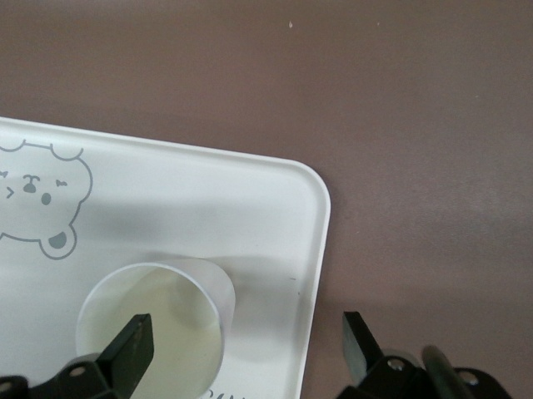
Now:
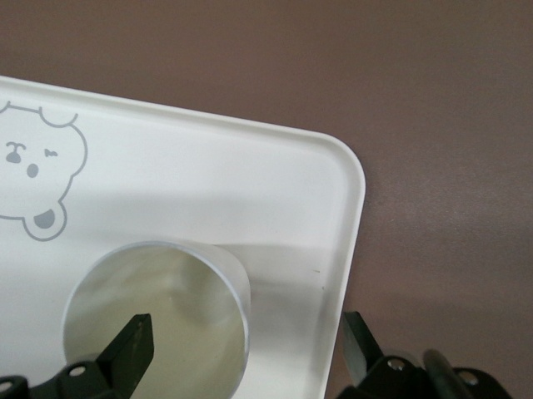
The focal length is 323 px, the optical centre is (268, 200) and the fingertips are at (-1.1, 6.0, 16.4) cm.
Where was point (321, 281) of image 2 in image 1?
[296, 287]
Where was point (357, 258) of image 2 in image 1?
[326, 266]
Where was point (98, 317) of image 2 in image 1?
[106, 324]
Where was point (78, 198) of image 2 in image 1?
[86, 221]
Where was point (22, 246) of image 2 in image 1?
[39, 264]
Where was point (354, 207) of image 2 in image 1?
[321, 223]
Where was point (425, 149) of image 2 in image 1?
[385, 169]
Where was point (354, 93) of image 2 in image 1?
[320, 123]
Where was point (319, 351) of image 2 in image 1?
[297, 347]
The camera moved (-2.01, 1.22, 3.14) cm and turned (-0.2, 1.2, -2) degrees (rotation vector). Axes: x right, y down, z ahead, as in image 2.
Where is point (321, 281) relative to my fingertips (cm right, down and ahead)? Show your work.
Same point in image 1: (296, 287)
Lens distortion: small
Without the rotation = (296, 287) rotated by (0.2, -1.2, 2) degrees = (286, 286)
Shift in x = 286 - 321 = -35 px
Pixels from centre = 286 - 268 = 18 px
Depth = (focal length * move right - pixels from centre * move ahead) / shift = (323 * (-2.01) - 18 * 3.14) / (-35) = (-649.23 - 56.52) / (-35) = -705.75 / (-35) = 20.2 cm
Right of the camera = (x - centre x) * depth / focal length = (321 - 268) * 20.2 / 323 = 3.3 cm
Down from the camera = (y - centre y) * depth / focal length = (281 - 200) * 20.2 / 323 = 5.1 cm
From the fingertips = (right, down, depth) - fingertips = (3.3, 5.1, 20.2) - (-1.1, 6.0, 16.4) = (4.4, -0.9, 3.8) cm
Between the fingers? no
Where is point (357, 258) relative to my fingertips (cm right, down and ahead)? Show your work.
Same point in image 1: (326, 266)
Lens distortion: small
Without the rotation = (326, 266) rotated by (0.2, -1.2, 2) degrees = (317, 266)
Shift in x = 317 - 357 = -40 px
Pixels from centre = 317 - 268 = 49 px
Depth = (focal length * move right - pixels from centre * move ahead) / shift = (323 * (-2.01) - 49 * 3.14) / (-40) = (-649.23 - 153.86) / (-40) = -803.09 / (-40) = 20.1 cm
Right of the camera = (x - centre x) * depth / focal length = (357 - 268) * 20.1 / 323 = 5.5 cm
Down from the camera = (y - centre y) * depth / focal length = (258 - 200) * 20.1 / 323 = 3.6 cm
From the fingertips = (right, down, depth) - fingertips = (5.5, 3.6, 20.1) - (-1.1, 6.0, 16.4) = (6.6, -2.4, 3.7) cm
Between the fingers? no
